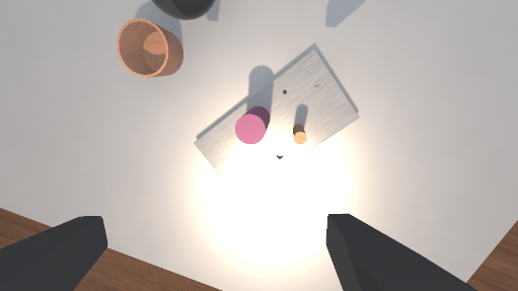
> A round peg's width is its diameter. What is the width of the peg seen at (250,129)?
Approx. 2.6 cm
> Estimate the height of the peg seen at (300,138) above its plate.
Approx. 4.1 cm
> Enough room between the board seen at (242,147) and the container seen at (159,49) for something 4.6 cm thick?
Yes
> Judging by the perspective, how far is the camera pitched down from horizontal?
Approx. 74 degrees
